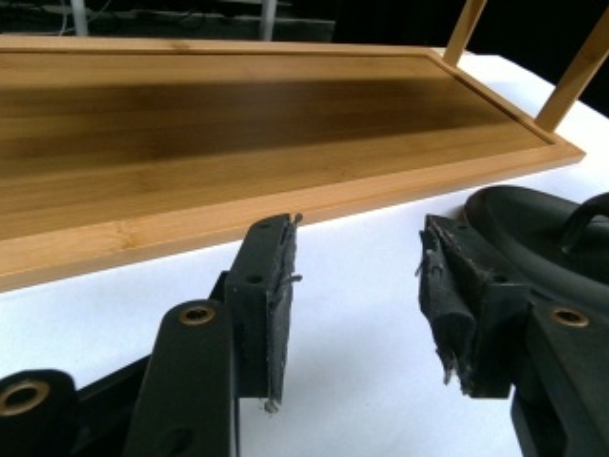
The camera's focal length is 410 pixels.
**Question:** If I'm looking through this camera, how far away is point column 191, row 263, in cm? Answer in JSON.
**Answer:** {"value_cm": 19.8}

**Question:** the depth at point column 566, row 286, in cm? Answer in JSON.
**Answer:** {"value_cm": 19.7}

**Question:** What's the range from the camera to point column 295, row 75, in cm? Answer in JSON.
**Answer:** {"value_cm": 36.3}

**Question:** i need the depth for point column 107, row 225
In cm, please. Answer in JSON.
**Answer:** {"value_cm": 19.4}

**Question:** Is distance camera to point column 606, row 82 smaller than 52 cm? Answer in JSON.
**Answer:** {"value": false}

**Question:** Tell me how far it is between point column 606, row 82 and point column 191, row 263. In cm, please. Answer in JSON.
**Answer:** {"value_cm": 99.4}

